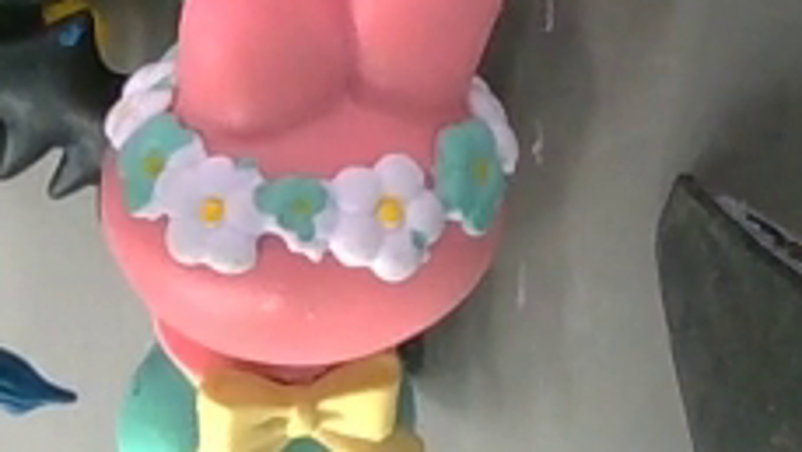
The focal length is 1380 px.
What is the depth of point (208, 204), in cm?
13.3
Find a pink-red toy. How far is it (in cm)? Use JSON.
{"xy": [316, 155], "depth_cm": 13.3}
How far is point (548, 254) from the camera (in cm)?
16.2
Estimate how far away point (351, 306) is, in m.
0.136
